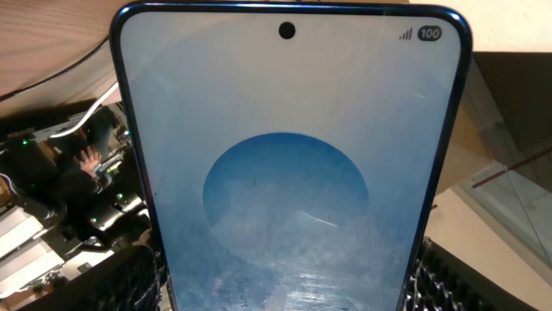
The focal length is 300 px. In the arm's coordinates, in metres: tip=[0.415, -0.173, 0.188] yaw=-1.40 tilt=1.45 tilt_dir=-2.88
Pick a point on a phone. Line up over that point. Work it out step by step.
Phone: pixel (287, 180)
Going straight down, the gripper lands at: (286, 250)
Offset right in the picture ≈ 0.015 m
Offset up in the picture ≈ 0.006 m
Picture right, in the arm's axes = (cos(yaw), sin(yaw)) = (cos(-1.40), sin(-1.40)) = (0.170, -0.985)
Picture up, in the arm's axes = (-sin(yaw), cos(yaw)) = (0.985, 0.170)
Move = offset right × picture right + offset up × picture up = 0.015 × (0.170, -0.985) + 0.006 × (0.985, 0.170) = (0.008, -0.014) m
Target = tip + move = (0.415, -0.173) + (0.008, -0.014) = (0.423, -0.187) m
Length of the move = √(0.008² + (-0.014)²) = 0.016 m
Already lined up (within 0.02 m)? 0.016 < 0.02, so yes
